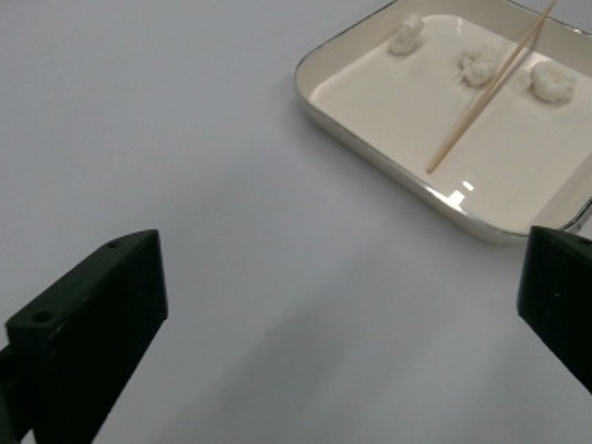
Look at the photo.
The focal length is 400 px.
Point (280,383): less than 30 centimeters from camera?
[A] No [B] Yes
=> [B] Yes
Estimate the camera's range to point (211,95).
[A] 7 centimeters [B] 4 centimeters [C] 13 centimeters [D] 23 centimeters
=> [D] 23 centimeters
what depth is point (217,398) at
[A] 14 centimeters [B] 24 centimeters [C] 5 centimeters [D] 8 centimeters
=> [A] 14 centimeters
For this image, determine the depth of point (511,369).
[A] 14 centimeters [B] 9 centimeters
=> [A] 14 centimeters
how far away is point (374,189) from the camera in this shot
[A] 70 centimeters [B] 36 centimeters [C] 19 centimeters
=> [C] 19 centimeters
